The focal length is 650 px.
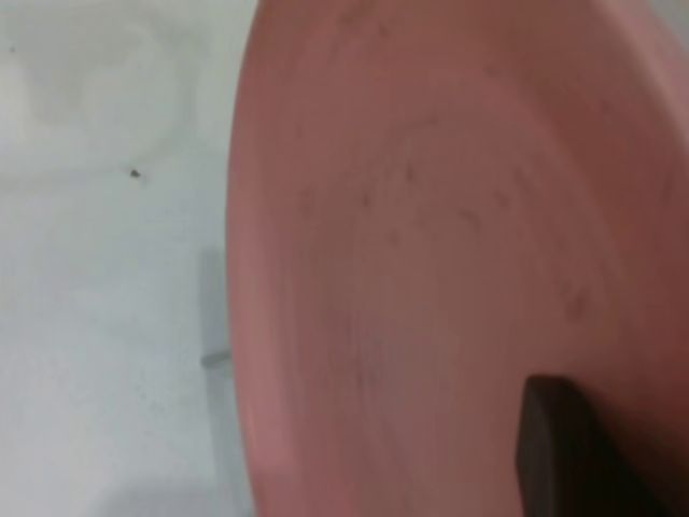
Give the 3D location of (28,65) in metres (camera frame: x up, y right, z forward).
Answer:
(0.111, -0.173, 0.368)

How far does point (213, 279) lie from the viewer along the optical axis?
0.366m

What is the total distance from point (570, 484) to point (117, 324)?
0.291 meters

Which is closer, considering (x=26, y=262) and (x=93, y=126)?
(x=26, y=262)

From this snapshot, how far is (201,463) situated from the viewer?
1.096 feet

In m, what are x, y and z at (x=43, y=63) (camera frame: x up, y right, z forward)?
(0.113, -0.166, 0.371)

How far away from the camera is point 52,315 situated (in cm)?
33.2

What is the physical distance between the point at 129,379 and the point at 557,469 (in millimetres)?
277

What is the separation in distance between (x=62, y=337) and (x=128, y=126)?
0.414ft

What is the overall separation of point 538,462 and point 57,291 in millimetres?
286

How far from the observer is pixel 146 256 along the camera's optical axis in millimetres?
357

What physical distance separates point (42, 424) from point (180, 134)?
0.176 m

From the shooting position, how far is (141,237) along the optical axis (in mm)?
360

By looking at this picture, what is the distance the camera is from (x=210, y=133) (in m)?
0.393

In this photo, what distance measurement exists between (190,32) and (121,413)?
0.233 m

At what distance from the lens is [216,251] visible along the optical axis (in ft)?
1.221

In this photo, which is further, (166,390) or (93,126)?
(93,126)

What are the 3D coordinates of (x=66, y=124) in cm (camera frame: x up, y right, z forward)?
(7.7, -15.0, 36.5)

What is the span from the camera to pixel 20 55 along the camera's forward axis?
36.8 cm

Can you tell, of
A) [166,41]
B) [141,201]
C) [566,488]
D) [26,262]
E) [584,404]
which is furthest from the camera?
[166,41]

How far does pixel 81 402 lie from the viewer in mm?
324

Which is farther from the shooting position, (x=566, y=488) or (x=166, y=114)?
(x=166, y=114)

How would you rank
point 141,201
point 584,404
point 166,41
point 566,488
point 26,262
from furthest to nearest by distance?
point 166,41 > point 141,201 > point 26,262 > point 584,404 > point 566,488
